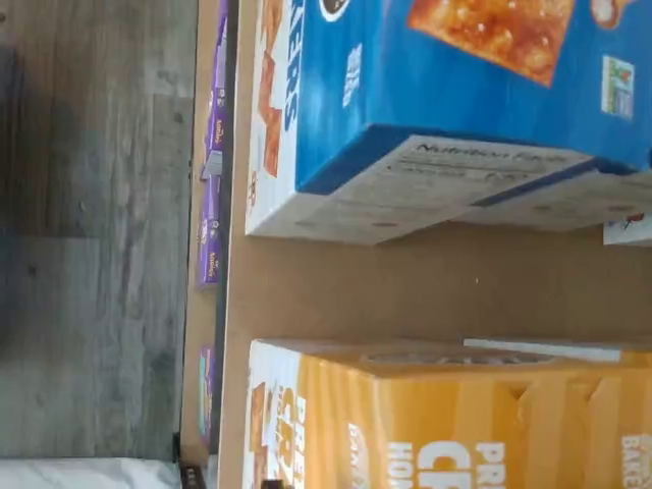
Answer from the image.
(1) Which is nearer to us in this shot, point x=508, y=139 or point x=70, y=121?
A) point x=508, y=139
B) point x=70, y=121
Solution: A)
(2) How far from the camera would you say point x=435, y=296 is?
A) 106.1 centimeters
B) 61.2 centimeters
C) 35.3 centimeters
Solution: C)
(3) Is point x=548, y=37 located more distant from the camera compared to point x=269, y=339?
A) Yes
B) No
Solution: B)
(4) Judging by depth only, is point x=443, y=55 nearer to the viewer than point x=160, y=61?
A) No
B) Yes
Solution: B)
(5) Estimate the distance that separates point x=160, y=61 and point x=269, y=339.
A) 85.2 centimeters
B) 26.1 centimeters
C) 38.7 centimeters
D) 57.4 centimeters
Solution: A)
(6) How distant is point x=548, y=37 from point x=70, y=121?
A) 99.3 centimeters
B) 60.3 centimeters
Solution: A)
